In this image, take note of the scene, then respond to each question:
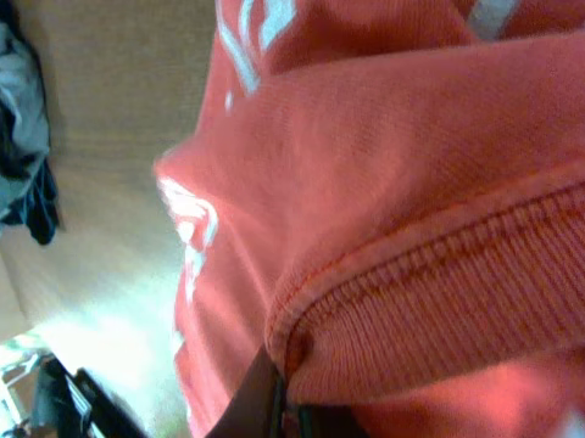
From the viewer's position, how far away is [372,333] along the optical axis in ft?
0.233

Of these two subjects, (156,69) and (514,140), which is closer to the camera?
(514,140)

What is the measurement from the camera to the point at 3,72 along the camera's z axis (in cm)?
28.9

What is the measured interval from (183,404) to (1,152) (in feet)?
0.841

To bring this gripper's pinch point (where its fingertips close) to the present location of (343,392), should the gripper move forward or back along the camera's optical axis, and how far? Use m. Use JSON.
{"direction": "back", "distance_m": 0.023}

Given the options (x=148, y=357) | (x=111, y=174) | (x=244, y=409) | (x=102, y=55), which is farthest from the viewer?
(x=148, y=357)

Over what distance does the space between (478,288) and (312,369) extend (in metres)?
0.033

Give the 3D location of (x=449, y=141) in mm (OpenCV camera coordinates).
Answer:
(27, -13, 68)

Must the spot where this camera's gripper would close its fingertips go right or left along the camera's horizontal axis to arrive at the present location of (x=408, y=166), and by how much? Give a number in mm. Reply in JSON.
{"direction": "right", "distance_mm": 22}

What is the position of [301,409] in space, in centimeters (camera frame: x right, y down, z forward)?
(0.1, 3.1, 6.4)

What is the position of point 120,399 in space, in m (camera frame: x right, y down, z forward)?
(-0.202, 0.212, 0.458)

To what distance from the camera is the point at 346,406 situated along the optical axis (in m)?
0.064

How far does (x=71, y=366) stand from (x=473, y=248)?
0.702 meters

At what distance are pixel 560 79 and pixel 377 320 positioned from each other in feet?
0.164

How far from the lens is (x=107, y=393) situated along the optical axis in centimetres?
48.9

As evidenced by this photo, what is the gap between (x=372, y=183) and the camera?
76 mm

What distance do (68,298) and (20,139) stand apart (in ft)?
0.757

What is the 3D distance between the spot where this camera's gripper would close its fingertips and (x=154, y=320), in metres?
0.239

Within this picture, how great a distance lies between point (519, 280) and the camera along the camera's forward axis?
2.42 inches

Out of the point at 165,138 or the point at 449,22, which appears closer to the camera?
the point at 449,22

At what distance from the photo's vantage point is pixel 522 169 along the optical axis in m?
0.064

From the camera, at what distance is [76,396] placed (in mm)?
529

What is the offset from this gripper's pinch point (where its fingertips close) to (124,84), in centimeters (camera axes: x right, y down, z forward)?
(-9.6, -11.3, 13.2)

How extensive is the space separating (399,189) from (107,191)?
0.271 meters

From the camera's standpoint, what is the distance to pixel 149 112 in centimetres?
21.7

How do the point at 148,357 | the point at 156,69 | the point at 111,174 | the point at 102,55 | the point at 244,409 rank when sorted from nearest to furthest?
1. the point at 244,409
2. the point at 156,69
3. the point at 102,55
4. the point at 111,174
5. the point at 148,357
